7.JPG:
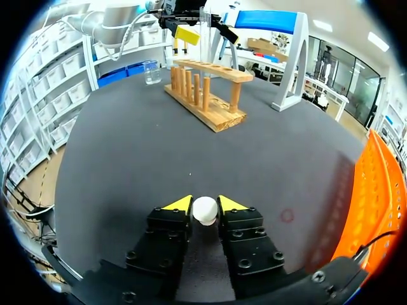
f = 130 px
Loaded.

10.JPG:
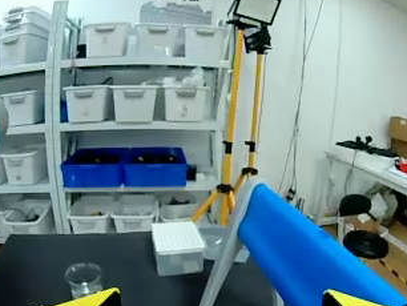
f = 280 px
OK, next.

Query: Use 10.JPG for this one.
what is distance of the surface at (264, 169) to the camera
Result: 102.2 inches.
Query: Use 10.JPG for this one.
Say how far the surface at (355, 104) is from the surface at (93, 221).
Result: 107.7 inches.
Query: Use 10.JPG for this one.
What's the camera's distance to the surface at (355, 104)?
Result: 105.4 inches.
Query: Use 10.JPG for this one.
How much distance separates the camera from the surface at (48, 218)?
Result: 71.7 inches.
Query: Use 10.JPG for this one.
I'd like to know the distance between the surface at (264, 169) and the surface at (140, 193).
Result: 45.5 inches.
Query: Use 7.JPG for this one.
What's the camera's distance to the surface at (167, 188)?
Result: 5.4 inches.
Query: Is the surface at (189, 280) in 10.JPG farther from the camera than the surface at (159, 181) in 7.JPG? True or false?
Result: True.
